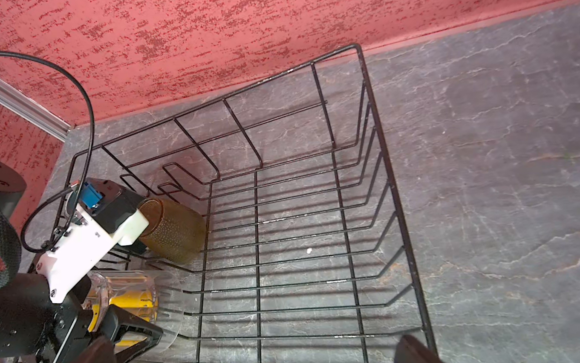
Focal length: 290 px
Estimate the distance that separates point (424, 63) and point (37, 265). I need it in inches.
Approximately 19.7in
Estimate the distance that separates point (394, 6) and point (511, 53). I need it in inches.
Approximately 5.9in
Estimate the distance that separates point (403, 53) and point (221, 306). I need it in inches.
Approximately 16.3in
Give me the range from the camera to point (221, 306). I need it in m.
Approximately 0.364m
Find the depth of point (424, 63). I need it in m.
Approximately 0.425m
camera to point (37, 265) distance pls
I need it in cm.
Approximately 22.5cm
